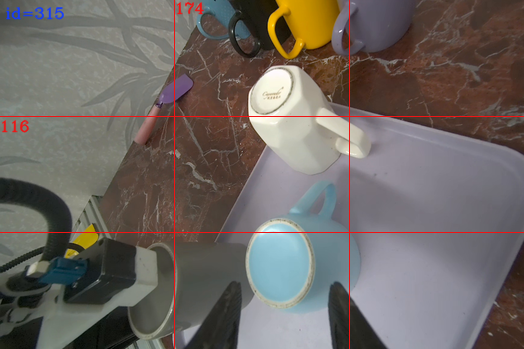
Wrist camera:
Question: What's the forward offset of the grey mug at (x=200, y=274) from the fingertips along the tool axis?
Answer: 7.5 centimeters.

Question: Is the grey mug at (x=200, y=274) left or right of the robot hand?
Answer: Left.

